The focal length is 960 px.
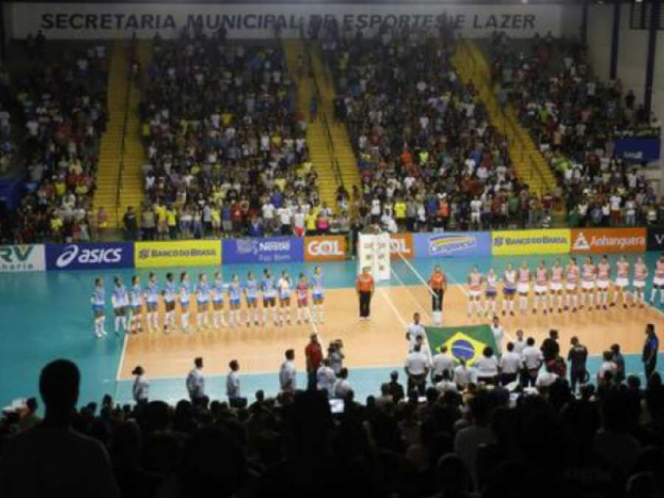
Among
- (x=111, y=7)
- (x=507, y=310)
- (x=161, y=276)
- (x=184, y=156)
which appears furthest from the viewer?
(x=111, y=7)

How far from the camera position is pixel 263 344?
22.2 metres

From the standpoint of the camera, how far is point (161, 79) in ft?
127

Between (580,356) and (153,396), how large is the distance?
8.16 meters

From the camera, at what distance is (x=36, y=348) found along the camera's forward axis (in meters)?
21.8

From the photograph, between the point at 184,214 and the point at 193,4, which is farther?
the point at 193,4

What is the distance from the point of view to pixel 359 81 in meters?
39.9

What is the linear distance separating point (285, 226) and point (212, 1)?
14.6 metres

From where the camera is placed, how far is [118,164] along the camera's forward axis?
3592 centimetres

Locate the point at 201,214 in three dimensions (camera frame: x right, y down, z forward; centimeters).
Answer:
(-436, -116, 3224)

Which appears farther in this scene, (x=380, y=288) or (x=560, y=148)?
(x=560, y=148)

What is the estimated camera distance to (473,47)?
43769 mm

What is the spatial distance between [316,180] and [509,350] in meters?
18.8

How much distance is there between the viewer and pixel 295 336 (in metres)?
22.8

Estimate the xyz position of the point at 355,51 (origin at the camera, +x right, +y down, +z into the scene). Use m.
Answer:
(1.01, -8.59, 41.74)

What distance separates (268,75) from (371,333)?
19.5 meters

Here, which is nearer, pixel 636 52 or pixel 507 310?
pixel 507 310

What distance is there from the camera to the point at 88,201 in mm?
33185

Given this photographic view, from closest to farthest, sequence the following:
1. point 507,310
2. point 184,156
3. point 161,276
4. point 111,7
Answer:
1. point 507,310
2. point 161,276
3. point 184,156
4. point 111,7

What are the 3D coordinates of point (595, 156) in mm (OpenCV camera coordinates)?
(10086, -3567, 36488)

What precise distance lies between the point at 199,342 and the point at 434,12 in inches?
1034

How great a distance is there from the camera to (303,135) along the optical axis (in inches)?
1465

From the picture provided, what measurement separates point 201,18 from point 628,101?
18.7 metres
